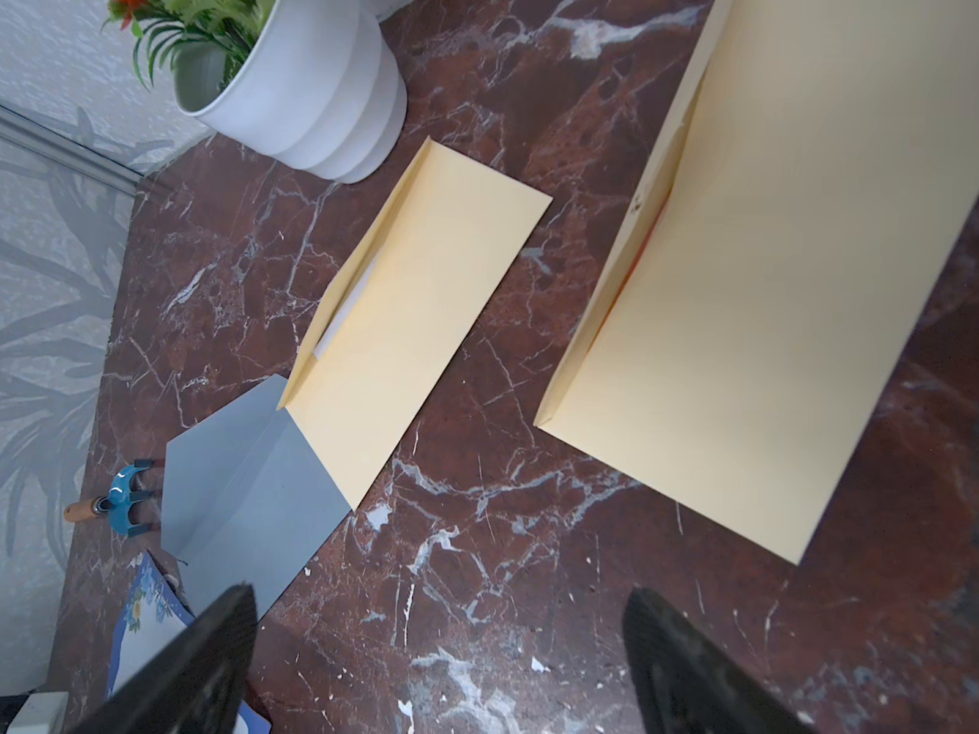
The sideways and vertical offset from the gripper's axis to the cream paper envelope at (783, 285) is fourteen centimetres to the right and four centimetres up.
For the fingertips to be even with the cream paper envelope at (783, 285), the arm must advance ten centimetres.
